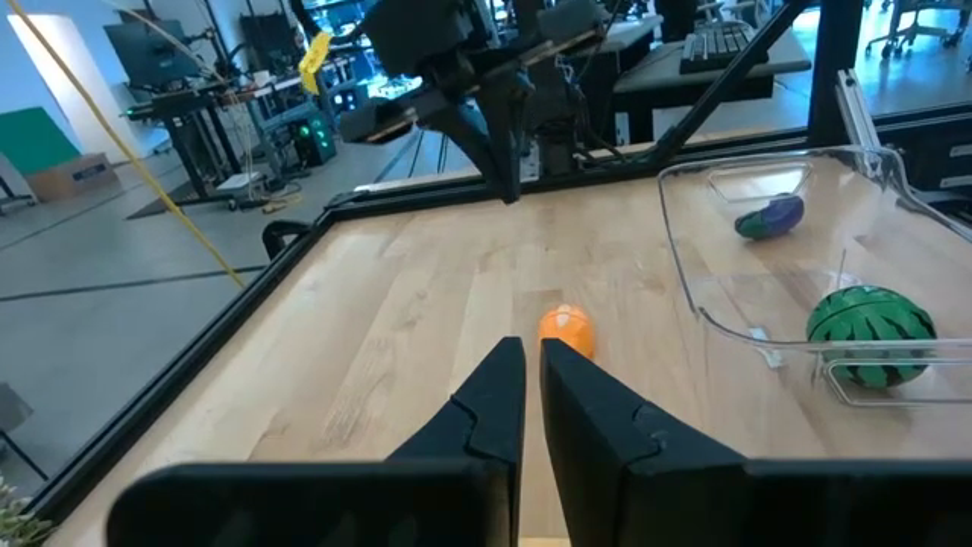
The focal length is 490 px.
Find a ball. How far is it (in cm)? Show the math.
Location: (565, 324)
Edges: (542, 317), (593, 337)
Apparent size = sqrt((593 - 542)**2 + (337 - 317)**2) = 55 px
Actual size ~ 4.2 cm
Distance from the camera = focal length * actual size / apparent size = 490 * 4.2 / 55 = 37.4 cm
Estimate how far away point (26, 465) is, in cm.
160.4
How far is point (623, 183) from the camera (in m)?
0.706
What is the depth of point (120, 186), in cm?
517.4
